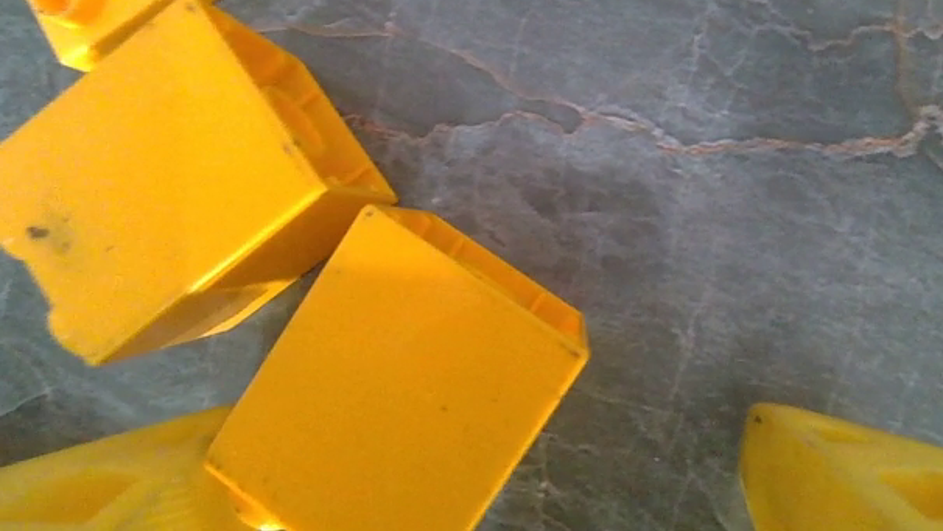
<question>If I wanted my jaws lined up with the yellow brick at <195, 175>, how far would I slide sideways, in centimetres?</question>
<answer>3.9 cm left.</answer>
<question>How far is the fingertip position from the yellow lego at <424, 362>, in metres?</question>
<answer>0.031 m.</answer>
